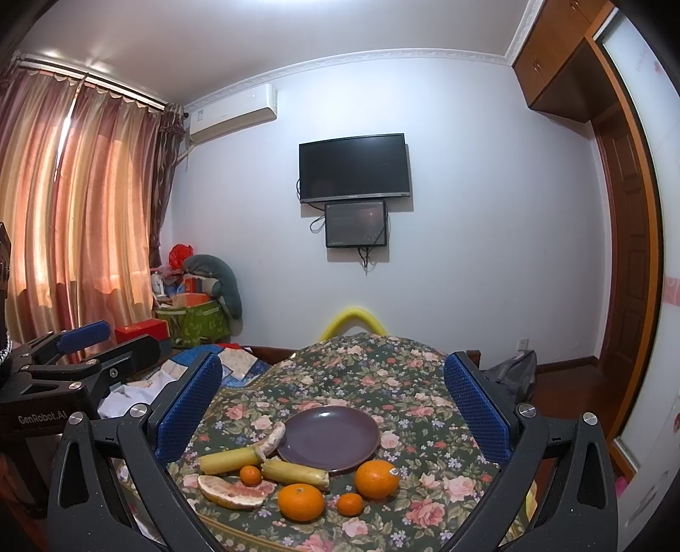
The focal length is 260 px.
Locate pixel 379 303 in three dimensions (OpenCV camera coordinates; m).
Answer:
(0.312, 0.143, 1.726)

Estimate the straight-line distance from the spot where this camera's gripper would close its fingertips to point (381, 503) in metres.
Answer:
0.326

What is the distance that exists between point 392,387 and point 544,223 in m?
1.648

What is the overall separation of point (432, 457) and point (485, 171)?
1.725 metres

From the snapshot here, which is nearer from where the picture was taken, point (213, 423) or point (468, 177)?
point (213, 423)

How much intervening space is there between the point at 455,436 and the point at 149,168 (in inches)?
100.97

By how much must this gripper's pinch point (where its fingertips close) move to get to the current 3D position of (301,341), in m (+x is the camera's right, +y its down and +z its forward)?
(-0.222, 0.398, 1.759)

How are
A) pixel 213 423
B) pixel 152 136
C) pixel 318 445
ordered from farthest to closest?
pixel 152 136, pixel 213 423, pixel 318 445

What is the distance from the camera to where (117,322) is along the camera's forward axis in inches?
55.02

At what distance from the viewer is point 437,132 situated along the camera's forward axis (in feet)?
4.868

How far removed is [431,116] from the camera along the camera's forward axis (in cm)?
147.6

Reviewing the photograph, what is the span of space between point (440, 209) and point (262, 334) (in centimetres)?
157.5

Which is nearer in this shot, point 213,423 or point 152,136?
point 213,423

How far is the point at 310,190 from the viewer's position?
1670 millimetres

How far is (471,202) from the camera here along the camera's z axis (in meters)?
1.495

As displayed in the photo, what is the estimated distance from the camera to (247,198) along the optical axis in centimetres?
187.4

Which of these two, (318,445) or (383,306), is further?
(383,306)

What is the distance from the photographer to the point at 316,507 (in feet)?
0.812

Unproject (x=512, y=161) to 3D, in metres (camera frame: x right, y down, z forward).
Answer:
(1.255, -0.836, 1.370)

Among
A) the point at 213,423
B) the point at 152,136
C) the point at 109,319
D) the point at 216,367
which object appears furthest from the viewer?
the point at 152,136

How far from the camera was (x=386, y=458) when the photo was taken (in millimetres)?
374

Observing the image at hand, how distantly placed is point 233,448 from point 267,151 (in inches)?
76.60

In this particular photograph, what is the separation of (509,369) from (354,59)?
2.479 m

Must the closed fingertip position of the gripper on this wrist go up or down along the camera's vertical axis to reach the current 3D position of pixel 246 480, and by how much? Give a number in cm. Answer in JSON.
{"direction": "down", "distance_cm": 27.3}

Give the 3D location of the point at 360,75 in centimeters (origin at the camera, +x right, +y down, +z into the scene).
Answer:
(21.4, -158.0, 154.9)

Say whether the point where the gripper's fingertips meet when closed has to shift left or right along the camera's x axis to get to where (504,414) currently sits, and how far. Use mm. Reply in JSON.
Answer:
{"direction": "right", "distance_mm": 55}

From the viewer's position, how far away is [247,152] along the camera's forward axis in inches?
72.32
